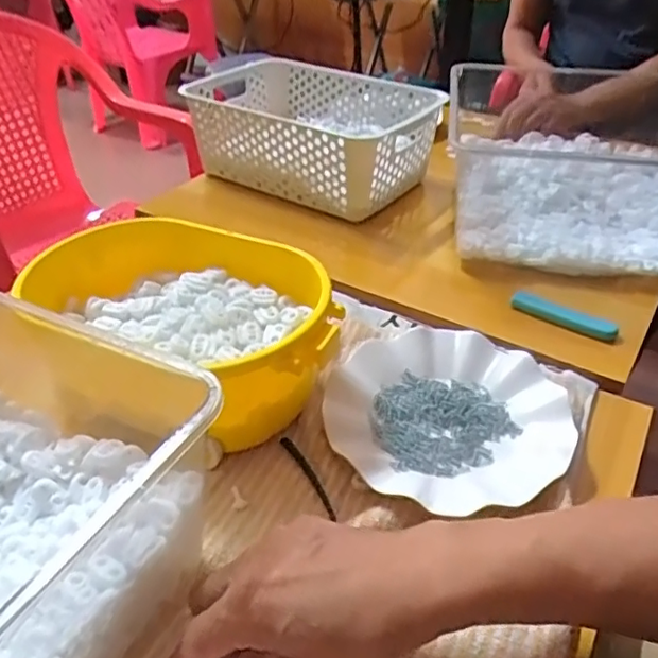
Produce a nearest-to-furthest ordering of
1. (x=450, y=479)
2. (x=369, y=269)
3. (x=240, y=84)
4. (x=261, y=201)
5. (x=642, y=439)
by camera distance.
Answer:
1. (x=450, y=479)
2. (x=642, y=439)
3. (x=369, y=269)
4. (x=261, y=201)
5. (x=240, y=84)

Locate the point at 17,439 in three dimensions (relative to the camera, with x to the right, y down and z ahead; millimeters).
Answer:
(-199, 71, 399)

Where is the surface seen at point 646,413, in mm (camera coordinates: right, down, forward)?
(263, 70, 516)

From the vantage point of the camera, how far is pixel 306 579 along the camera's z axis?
0.974 ft

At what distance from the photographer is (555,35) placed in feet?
4.770

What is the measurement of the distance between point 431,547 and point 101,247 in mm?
377

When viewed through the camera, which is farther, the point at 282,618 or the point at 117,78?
the point at 117,78

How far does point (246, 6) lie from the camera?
7.828 ft

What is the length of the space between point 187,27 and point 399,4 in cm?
75.6

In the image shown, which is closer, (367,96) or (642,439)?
(642,439)

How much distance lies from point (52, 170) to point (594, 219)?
936 millimetres

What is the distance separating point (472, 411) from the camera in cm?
49.0

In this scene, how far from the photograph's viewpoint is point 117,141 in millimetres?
2307

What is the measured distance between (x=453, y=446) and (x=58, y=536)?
0.893ft

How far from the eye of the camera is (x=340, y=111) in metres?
0.893

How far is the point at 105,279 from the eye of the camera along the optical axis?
21.46 inches

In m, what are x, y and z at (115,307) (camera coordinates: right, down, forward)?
(-0.175, -0.018, 0.513)

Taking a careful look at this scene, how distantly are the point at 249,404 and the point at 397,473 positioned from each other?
11.4 cm

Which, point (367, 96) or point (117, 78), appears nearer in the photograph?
point (367, 96)

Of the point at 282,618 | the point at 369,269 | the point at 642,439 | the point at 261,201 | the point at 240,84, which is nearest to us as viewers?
the point at 282,618

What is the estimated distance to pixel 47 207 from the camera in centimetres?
116.0

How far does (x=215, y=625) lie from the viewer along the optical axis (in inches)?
11.79

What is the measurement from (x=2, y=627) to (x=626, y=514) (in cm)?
28.9
